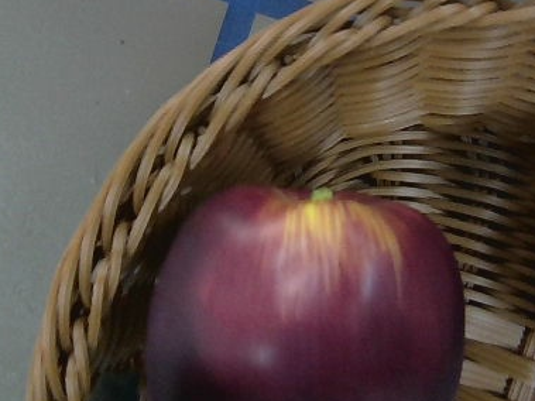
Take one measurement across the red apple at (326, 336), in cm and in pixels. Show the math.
True size: about 7.5 cm
Endpoints: (147, 336), (462, 336)
Size in pixels = 462 - 147 = 315 px
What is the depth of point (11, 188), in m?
0.226
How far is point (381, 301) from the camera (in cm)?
14.4
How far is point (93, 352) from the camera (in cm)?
16.3
